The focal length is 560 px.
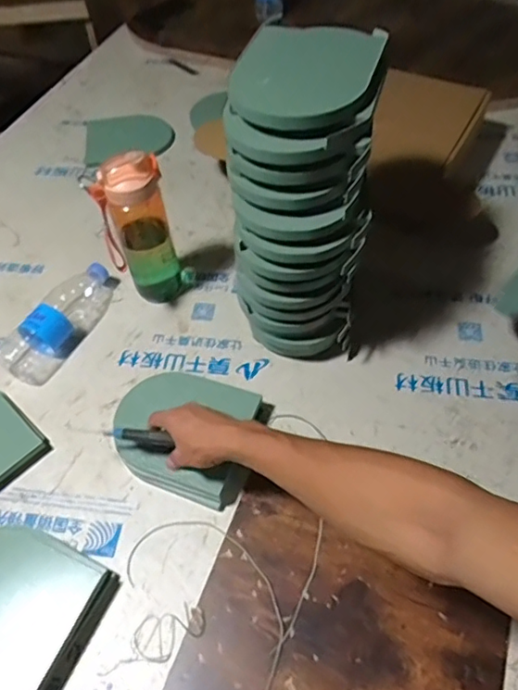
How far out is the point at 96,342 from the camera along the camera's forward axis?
85.1cm

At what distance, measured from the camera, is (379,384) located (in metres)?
0.782

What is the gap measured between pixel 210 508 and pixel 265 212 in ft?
1.183

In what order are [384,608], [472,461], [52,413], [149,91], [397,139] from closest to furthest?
1. [384,608]
2. [472,461]
3. [52,413]
4. [397,139]
5. [149,91]

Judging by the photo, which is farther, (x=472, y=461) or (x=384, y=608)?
(x=472, y=461)

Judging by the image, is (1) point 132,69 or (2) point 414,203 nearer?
(2) point 414,203

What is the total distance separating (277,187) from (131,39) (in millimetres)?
1000

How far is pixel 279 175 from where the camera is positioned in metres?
0.568

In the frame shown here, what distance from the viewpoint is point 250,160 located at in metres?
0.573

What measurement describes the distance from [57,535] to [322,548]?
319 mm

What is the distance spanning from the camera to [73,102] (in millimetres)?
1207

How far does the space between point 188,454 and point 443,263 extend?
508mm

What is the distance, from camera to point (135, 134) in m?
1.160

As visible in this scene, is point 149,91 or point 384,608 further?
point 149,91

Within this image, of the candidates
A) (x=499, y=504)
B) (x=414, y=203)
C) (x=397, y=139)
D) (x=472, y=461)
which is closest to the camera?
(x=499, y=504)

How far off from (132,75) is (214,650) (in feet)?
3.927

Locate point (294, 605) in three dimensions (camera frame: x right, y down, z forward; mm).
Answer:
(39, 287, 619)

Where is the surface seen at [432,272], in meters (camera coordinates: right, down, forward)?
(0.268, -0.112, 0.868)

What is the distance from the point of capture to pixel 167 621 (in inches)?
24.30

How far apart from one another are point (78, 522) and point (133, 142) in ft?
2.595

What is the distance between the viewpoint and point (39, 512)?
0.698 meters

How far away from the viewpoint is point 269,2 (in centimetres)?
130.8

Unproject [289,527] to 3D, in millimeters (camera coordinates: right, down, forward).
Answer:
(36, 217, 668)
